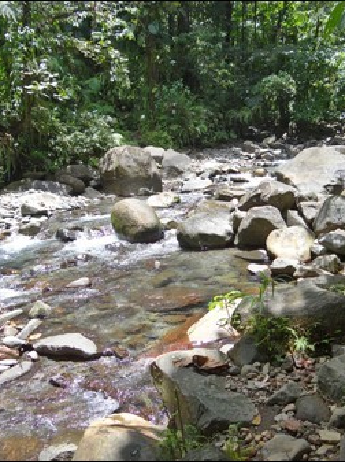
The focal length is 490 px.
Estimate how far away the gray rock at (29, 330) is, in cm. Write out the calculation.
Endpoints: (38, 318), (19, 338)
Physical size: about 24.9 cm
Size in the image = sqrt((38 - 19)^2 + (338 - 318)^2) = 28 px
Depth = focal length * physical size / size in the image = 490 * 24.9 / 28 = 435.8 cm
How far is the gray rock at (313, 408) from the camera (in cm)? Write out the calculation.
Endpoints: (295, 412), (330, 412)
Physical size: about 19.3 cm
Size in the image = 330 - 295 = 35 px
Depth = focal length * physical size / size in the image = 490 * 19.3 / 35 = 270.2 cm
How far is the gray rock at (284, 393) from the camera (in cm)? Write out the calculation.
Endpoints: (270, 405), (298, 383)
Physical size: about 20.9 cm
Size in the image = sqrt((298 - 270)^2 + (405 - 383)^2) = 36 px
Depth = focal length * physical size / size in the image = 490 * 20.9 / 36 = 284.5 cm
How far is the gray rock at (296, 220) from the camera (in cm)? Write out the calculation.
Endpoints: (286, 222), (309, 227)
Physical size: about 34.1 cm
Size in the image = sqrt((309 - 286)^2 + (227 - 222)^2) = 24 px
Depth = focal length * physical size / size in the image = 490 * 34.1 / 24 = 696.2 cm
